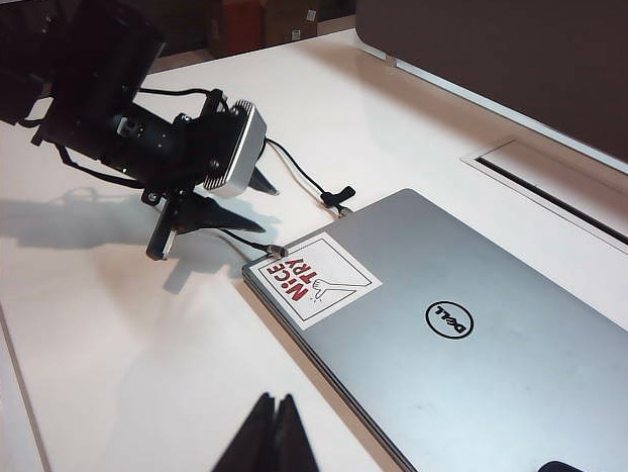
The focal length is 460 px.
Q1. the depth at the spot at column 456, row 63?
A1. about 73.9 cm

Q2. What's the camera's distance to the spot at column 519, row 350?
A2. about 37.2 cm

Q3. Along the viewing direction, how far away is the red-lettered sticker at column 308, row 280?
A3. about 42.6 cm

Q4. Calculate the distance from the spot at column 272, row 158 to the red-lettered sticker at column 308, row 280.
A4. about 25.0 cm

